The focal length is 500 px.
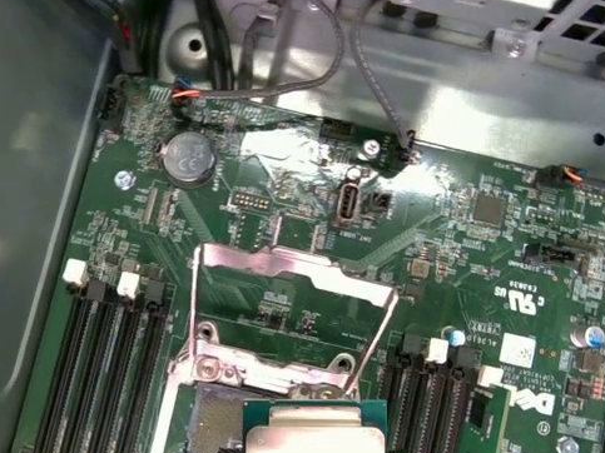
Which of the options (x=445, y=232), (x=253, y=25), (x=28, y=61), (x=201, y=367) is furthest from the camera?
(x=253, y=25)

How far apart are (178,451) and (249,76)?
0.526ft

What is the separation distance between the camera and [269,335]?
19.3 cm

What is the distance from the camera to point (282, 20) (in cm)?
22.8

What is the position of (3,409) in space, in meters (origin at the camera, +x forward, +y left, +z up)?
(0.174, 0.111, -0.068)

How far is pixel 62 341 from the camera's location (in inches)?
7.34

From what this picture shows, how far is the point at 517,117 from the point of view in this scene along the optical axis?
226mm

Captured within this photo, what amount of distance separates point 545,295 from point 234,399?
0.130 m

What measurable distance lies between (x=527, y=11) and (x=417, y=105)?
0.302ft

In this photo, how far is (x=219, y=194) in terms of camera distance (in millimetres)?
200

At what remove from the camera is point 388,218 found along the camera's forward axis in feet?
0.664

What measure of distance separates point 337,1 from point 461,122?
7.8 cm

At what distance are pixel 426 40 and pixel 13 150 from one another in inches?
6.93

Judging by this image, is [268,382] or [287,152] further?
[287,152]

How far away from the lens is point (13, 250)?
16.1 cm

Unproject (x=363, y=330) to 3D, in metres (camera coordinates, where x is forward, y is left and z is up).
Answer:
(0.195, -0.024, -0.041)

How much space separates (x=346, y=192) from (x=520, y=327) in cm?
8.9

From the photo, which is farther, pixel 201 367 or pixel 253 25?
pixel 253 25

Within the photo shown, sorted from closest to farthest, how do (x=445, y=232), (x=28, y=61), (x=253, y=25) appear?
(x=28, y=61), (x=445, y=232), (x=253, y=25)

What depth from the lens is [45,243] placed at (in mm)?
182

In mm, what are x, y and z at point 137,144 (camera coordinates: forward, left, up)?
(201, 68, 33)

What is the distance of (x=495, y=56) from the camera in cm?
23.0

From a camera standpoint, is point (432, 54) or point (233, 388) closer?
point (233, 388)
